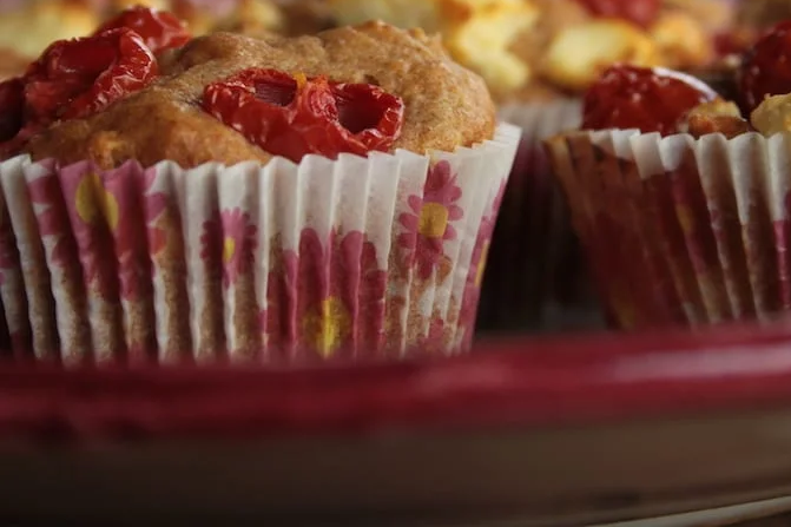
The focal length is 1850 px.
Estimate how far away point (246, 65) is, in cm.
22.8
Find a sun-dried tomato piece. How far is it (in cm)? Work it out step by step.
Pixel: (307, 113)
Edges: (203, 99), (401, 125)
Apparent span = sqrt((401 - 203)**2 + (125 - 99)**2) = 200 px
Physical span ~ 2.4 cm
Distance = focal length * physical span / apparent span = 1850 * 2.4 / 200 = 22.2 cm
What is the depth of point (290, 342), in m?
0.226
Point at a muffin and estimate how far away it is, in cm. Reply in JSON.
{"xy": [539, 79], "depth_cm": 30.0}
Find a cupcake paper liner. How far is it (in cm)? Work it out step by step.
Pixel: (536, 236)
Edges: (534, 330), (539, 104)
Apparent span = sqrt((539 - 534)**2 + (330 - 104)**2) = 226 px
Physical span ~ 3.6 cm
Distance = focal length * physical span / apparent span = 1850 * 3.6 / 226 = 29.5 cm
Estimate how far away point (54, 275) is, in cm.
22.0
